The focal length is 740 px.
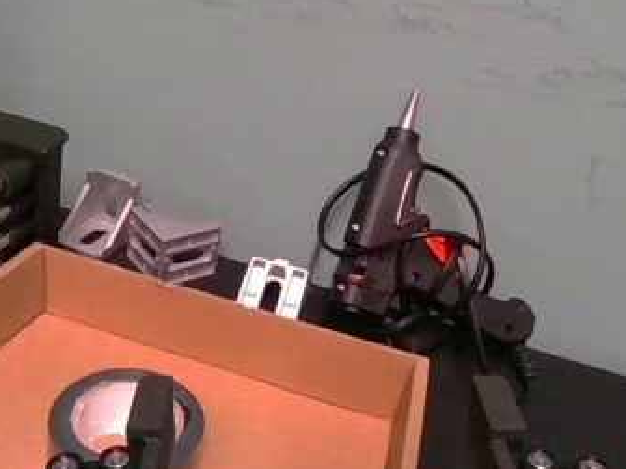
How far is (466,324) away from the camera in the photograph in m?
0.390

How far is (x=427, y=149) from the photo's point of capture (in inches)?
16.21

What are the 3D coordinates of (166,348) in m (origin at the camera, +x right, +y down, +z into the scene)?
(-0.073, 0.057, 0.371)

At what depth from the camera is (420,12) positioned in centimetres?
38.3

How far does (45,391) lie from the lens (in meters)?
0.331

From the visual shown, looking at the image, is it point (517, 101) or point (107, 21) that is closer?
point (517, 101)

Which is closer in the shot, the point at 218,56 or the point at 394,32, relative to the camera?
the point at 394,32

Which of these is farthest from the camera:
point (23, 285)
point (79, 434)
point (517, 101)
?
point (517, 101)

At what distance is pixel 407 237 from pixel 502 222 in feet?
0.234

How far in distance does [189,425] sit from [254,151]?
193 mm

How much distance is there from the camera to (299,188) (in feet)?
1.451

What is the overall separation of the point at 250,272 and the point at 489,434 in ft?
0.831

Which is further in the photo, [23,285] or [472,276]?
[472,276]

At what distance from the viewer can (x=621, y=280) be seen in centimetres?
41.2

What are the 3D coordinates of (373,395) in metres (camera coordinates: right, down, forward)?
(0.028, 0.075, 0.351)

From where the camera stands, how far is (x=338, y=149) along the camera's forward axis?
1.396ft

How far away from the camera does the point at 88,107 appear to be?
461mm

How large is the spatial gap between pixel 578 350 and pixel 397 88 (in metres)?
0.187

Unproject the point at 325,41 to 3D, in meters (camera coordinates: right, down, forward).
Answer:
(0.007, -0.108, 0.402)

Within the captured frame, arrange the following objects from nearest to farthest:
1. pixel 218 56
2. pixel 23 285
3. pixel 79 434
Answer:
1. pixel 79 434
2. pixel 23 285
3. pixel 218 56

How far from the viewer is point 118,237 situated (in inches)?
17.37

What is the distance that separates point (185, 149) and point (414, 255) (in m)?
0.163

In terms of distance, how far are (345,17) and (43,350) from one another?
0.761ft
